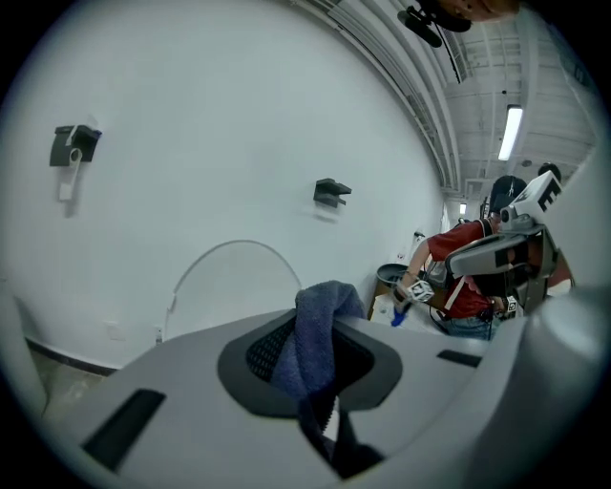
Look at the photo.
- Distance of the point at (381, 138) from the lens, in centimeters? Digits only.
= 95.6
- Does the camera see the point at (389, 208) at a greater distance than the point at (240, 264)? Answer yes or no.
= Yes
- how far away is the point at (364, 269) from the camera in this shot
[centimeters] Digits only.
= 106.7
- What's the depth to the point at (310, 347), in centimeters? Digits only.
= 8.0
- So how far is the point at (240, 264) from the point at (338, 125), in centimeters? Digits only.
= 89.4
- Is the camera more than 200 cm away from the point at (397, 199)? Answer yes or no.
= No
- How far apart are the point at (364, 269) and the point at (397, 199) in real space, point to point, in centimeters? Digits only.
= 78.9
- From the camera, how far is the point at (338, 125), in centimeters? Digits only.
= 69.8
